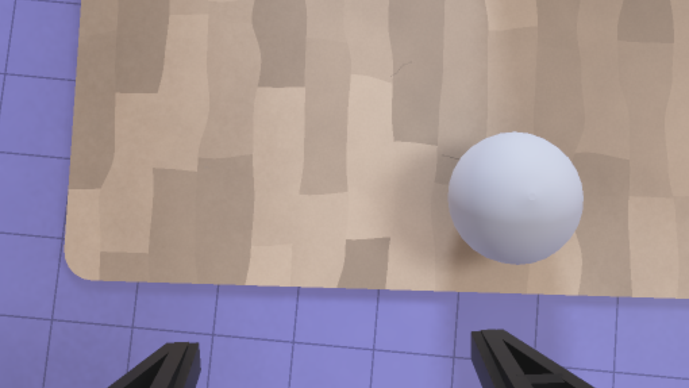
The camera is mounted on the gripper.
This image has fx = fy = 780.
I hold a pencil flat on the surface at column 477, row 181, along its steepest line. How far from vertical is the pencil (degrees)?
42°.
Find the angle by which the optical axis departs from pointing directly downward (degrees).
2°.
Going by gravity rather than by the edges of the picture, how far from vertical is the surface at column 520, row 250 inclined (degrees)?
37°.
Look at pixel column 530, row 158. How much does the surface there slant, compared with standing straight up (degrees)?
56°.
